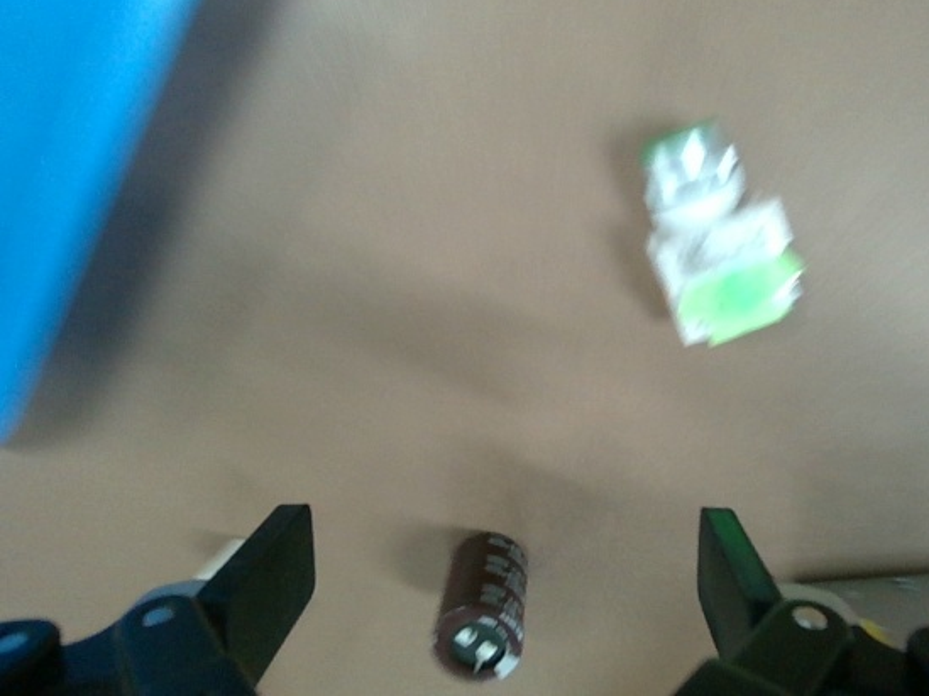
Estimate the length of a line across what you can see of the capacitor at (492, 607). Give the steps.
Physical size ≈ 2.9 cm
Opposite edges: (440, 604), (525, 609)
Size in pixels = √((525 − 440)² + (609 − 604)²) = 85 px
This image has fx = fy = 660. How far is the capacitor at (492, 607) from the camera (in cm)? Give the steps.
Depth = focal length × physical size ÷ size in pixels = 660 × 2.9 ÷ 85 = 22.5 cm
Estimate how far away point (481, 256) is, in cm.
22.6
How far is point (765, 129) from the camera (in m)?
0.215
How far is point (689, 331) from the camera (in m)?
0.205
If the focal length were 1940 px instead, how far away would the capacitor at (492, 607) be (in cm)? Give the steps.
Depth = focal length × physical size ÷ size in pixels = 1940 × 2.9 ÷ 85 = 66.2 cm
